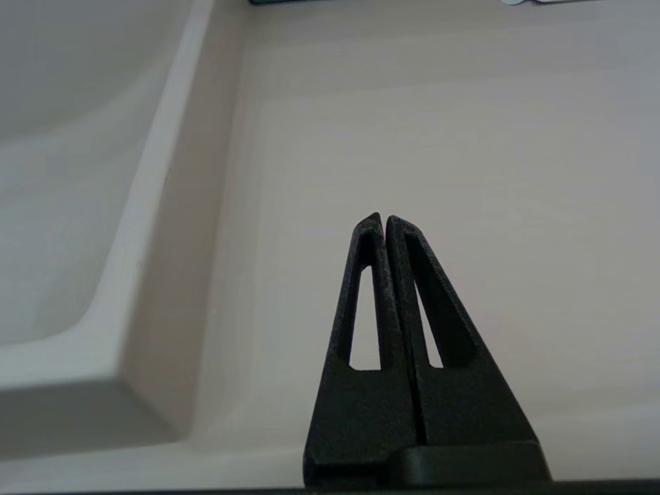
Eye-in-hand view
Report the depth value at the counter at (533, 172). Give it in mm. 257
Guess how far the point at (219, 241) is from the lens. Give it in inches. 10.0
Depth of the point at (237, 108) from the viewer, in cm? 32.9
